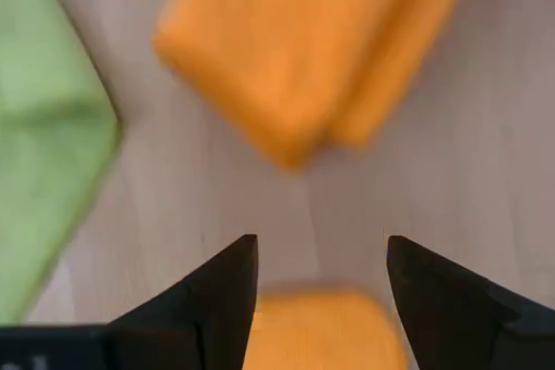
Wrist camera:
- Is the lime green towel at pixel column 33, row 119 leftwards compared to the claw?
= yes
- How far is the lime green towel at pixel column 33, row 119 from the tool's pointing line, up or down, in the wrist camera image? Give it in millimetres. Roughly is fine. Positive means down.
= -29
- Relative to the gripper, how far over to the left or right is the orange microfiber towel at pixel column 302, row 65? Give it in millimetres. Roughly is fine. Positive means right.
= -9
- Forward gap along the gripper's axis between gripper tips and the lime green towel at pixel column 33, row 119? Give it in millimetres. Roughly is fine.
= 91
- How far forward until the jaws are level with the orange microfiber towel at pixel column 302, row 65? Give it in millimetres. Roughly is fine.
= 52
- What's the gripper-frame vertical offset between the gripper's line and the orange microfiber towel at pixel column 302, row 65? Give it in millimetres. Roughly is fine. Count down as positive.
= -55
